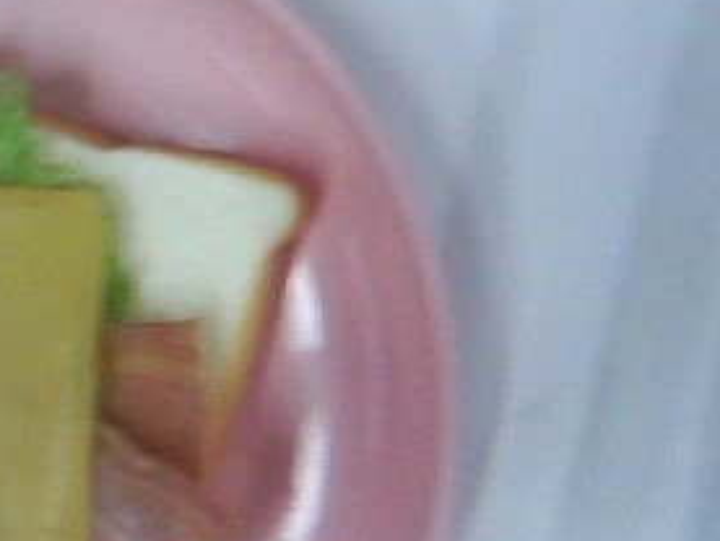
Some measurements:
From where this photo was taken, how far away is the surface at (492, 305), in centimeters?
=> Approximately 26.9 cm
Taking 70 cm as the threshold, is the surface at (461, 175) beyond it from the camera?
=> No
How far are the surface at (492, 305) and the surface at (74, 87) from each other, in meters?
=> Approximately 0.096 m
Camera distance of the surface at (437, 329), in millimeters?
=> Approximately 243 mm
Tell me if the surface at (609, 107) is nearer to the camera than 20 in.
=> Yes
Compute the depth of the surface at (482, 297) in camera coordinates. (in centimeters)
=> Approximately 26.8 cm
